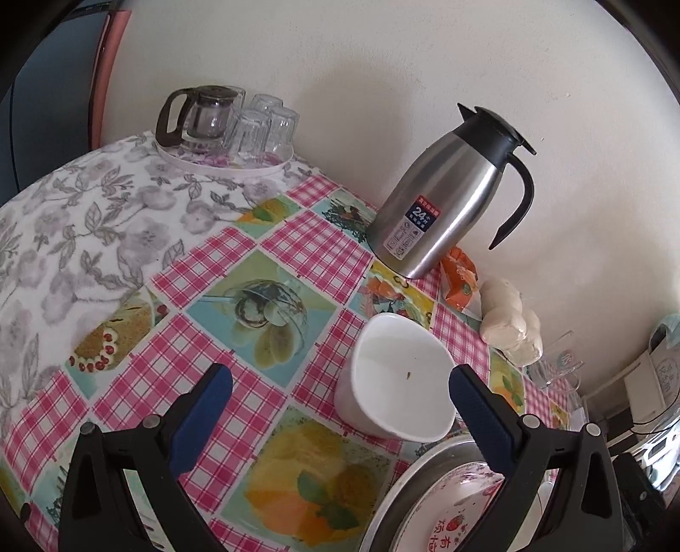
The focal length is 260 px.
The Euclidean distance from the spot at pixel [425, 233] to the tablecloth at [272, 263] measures 20.4 cm.
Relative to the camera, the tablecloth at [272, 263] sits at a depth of 28.7 cm.
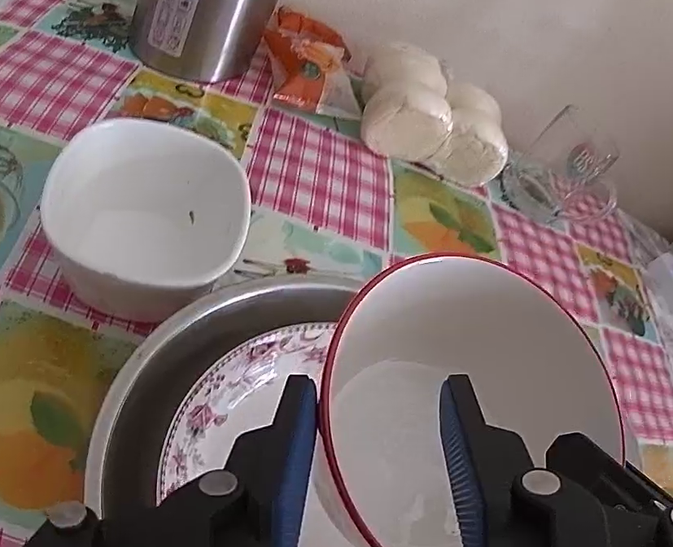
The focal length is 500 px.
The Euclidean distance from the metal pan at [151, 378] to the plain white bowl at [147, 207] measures 14.4 cm.
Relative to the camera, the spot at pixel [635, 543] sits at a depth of 6.5 cm.
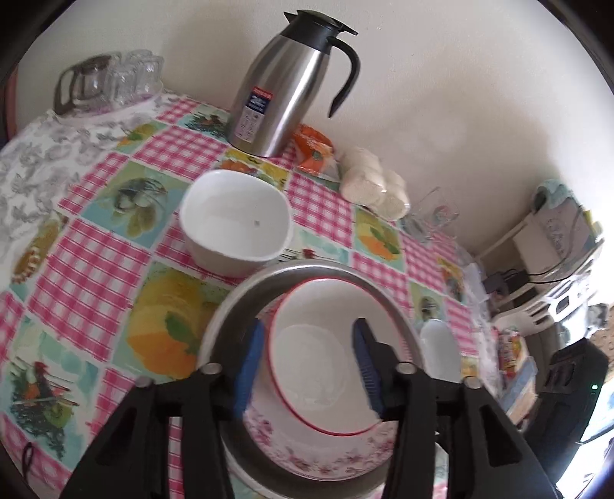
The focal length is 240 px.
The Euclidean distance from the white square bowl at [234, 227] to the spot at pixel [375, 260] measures 22.9 cm.
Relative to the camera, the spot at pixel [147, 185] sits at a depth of 24.2 cm.
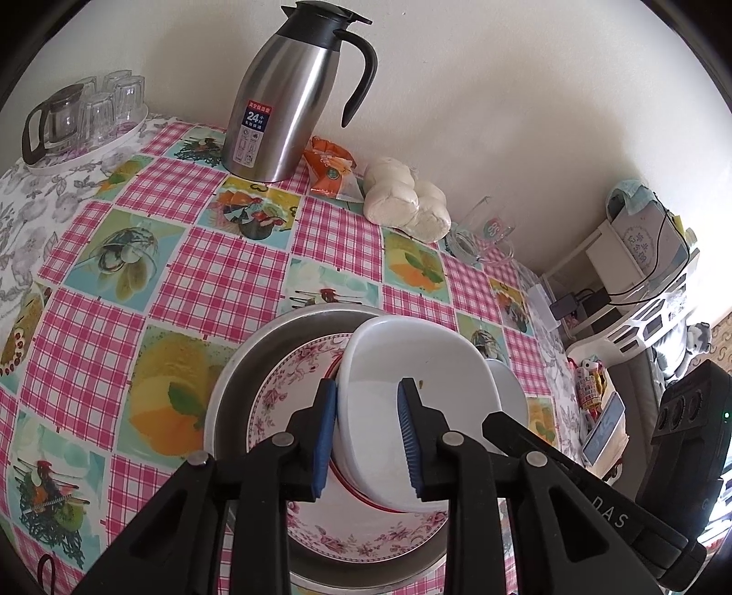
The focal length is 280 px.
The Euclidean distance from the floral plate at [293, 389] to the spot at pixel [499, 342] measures 35.8 cm.
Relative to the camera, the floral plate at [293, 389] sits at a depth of 20.1 cm.
